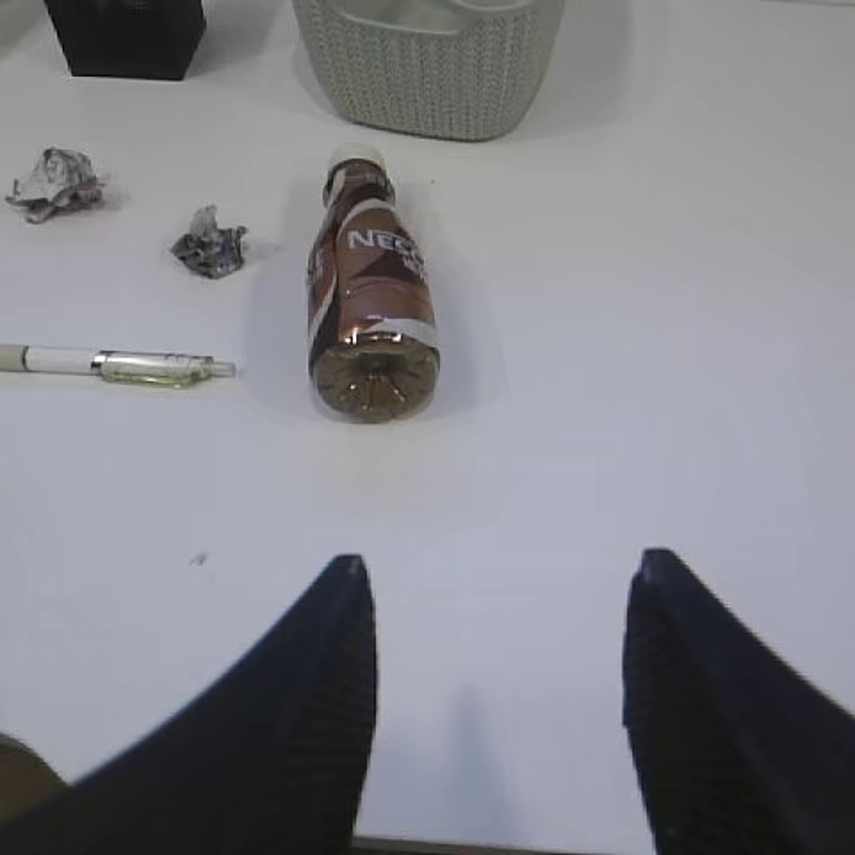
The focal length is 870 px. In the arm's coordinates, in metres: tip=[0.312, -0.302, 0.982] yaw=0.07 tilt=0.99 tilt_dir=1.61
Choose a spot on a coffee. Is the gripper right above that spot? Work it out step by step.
Coffee: pixel (369, 291)
Going straight down, the gripper lands at: (460, 801)
Offset right in the image ~ -0.041 m
Offset up in the image ~ 0.196 m
Image right, in the arm's axes = (cos(yaw), sin(yaw)) = (cos(0.07), sin(0.07)) = (0.998, 0.070)
Image up, in the arm's axes = (-sin(yaw), cos(yaw)) = (-0.070, 0.998)
Move = offset right * image right + offset up * image up = -0.041 * (0.998, 0.070) + 0.196 * (-0.070, 0.998) = (-0.055, 0.193) m
New position = tip + move = (0.312, -0.302) + (-0.055, 0.193) = (0.257, -0.109) m
Distance to move = sqrt((-0.055)**2 + 0.193**2) = 0.201 m
Lined up (within 0.02 m)? 0.201 >= 0.02, so no
